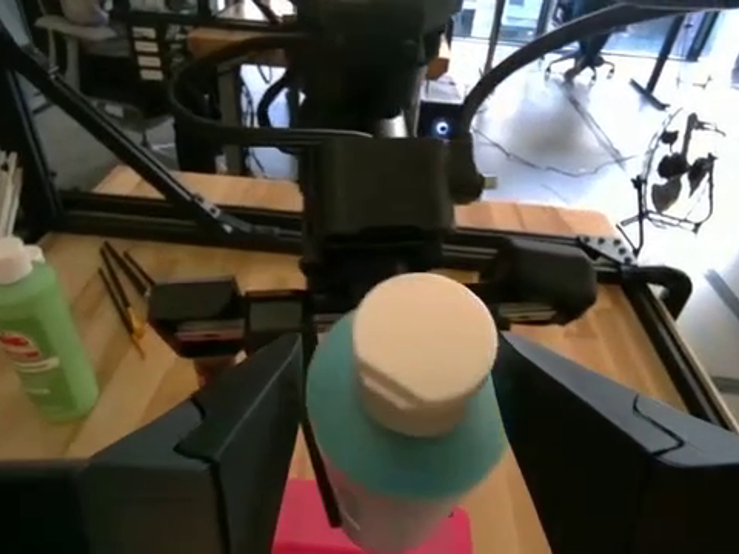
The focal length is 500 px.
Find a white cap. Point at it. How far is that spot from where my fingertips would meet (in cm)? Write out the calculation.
Where the fingertips would meet: pixel (410, 358), depth ≈ 10.9 cm
White cap: pixel (424, 336), depth ≈ 9.2 cm
Forward = object depth - fingertip depth = 9.2 - 10.9 = -1.7 cm
Right of the fingertips ≈ 0.1 cm
Down from the fingertips ≈ -0.7 cm
Total distance = sqrt(forward^2 + right^2 + down^2) = sqrt((-1.7)^2 + 0.1^2 + (-0.7)^2) = 1.8 cm
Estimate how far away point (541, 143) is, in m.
3.142
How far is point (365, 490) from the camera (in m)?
0.100
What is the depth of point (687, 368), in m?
0.492
